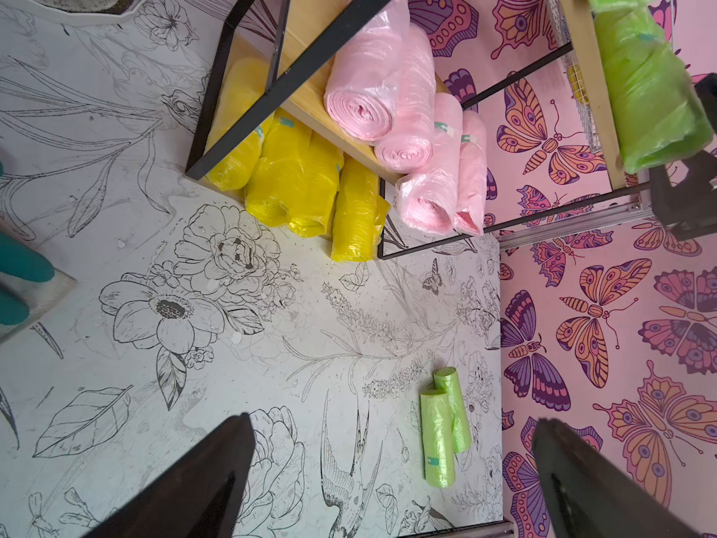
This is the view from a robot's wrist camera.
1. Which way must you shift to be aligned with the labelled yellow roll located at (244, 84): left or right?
left
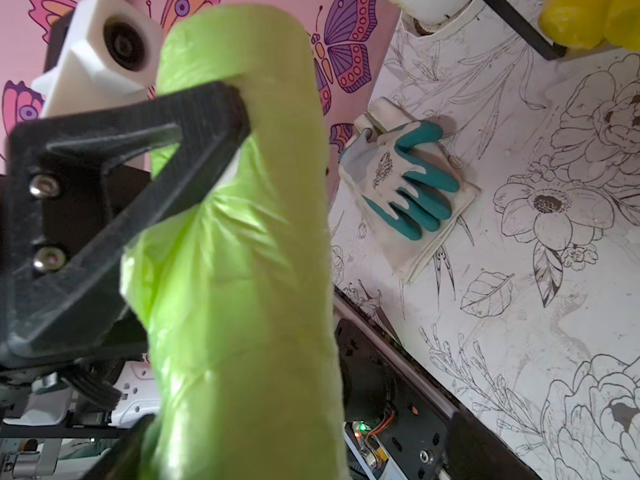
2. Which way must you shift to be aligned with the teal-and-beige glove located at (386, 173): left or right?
right
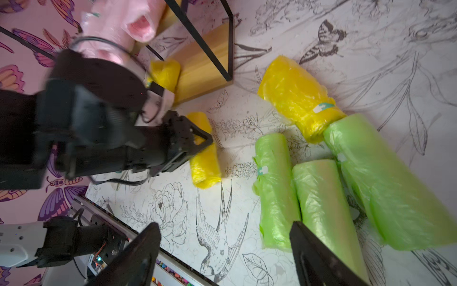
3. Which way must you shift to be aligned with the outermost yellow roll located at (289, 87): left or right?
right
